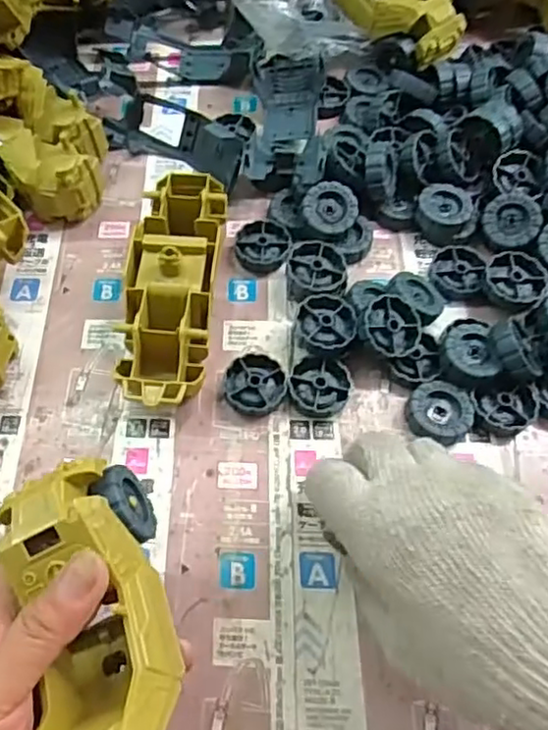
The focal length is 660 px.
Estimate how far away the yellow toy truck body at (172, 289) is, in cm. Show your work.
Edges: (185, 171), (154, 406)
Real size ~ 15.3 cm
Size in the image = sqrt((185 - 154)**2 + (406 - 171)**2) = 237 px
Distance = focal length * real size / size in the image = 660 * 15.3 / 237 = 42.6 cm
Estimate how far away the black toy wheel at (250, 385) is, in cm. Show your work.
Edges: (221, 385), (287, 385)
Real size ~ 4.1 cm
Size in the image = 287 - 221 = 66 px
Distance = focal length * real size / size in the image = 660 * 4.1 / 66 = 41.0 cm
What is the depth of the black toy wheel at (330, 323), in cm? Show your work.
Edges: (295, 323), (358, 323)
Real size ~ 4.0 cm
Size in the image = 358 - 295 = 63 px
Distance = focal length * real size / size in the image = 660 * 4.0 / 63 = 41.9 cm
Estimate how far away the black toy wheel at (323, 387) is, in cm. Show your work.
Edges: (288, 387), (352, 387)
Real size ~ 4.0 cm
Size in the image = 352 - 288 = 64 px
Distance = focal length * real size / size in the image = 660 * 4.0 / 64 = 41.2 cm
